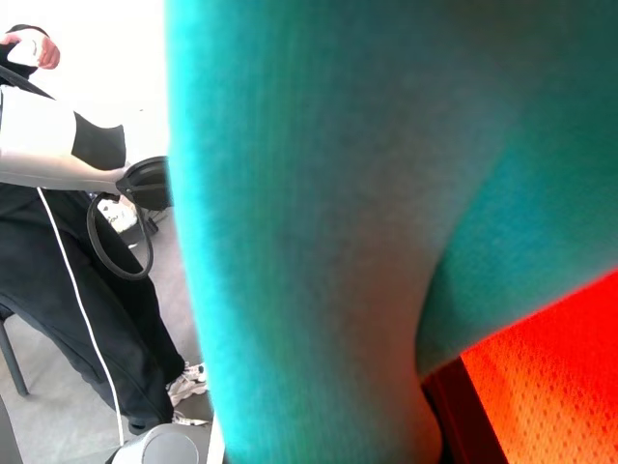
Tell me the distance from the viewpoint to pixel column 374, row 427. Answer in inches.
Approximately 2.5 inches.
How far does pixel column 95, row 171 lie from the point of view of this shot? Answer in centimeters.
Approximately 30.7 centimeters.
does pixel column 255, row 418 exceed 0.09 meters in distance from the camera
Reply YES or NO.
NO.
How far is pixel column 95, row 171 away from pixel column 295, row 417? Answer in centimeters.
Approximately 30.8 centimeters.
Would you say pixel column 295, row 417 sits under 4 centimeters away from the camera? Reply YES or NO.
NO.
